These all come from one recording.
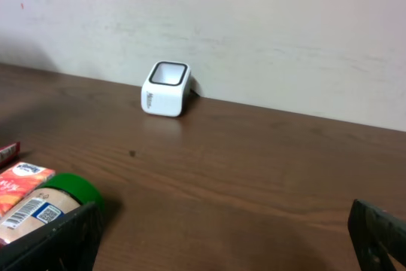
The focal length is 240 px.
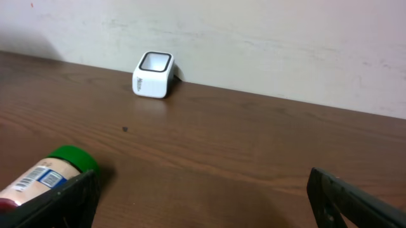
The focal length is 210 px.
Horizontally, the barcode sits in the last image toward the left.
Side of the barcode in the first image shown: left.
